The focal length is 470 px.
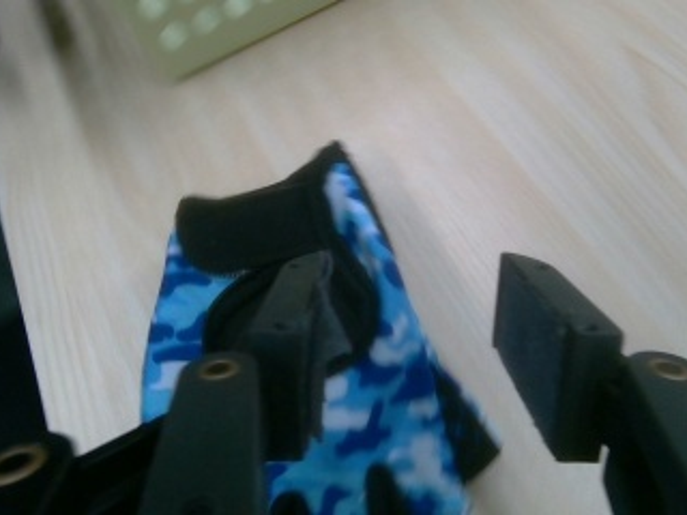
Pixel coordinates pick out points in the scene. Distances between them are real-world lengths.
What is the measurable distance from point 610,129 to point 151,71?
0.202 meters

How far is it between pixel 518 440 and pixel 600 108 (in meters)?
0.130

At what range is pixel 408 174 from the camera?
179 millimetres

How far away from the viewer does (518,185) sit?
0.169 metres

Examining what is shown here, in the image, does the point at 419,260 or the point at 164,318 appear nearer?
the point at 164,318

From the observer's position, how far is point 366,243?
0.363 ft

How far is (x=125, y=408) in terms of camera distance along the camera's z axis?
0.162 meters

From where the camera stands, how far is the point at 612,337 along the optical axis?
67 millimetres

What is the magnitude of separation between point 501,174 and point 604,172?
0.122 ft

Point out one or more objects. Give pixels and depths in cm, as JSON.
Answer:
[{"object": "glove", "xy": [389, 410], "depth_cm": 10.2}]

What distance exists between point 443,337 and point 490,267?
0.099 feet

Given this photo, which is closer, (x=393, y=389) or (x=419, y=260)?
(x=393, y=389)

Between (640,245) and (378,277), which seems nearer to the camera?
(378,277)

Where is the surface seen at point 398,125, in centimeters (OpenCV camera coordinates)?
(2.2, -5.4, 18.8)

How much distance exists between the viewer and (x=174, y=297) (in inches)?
5.13

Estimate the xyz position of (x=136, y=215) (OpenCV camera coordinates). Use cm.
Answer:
(-8.3, -1.7, 19.2)

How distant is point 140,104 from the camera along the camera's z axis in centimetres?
21.6

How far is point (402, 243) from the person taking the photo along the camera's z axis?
16.8 centimetres
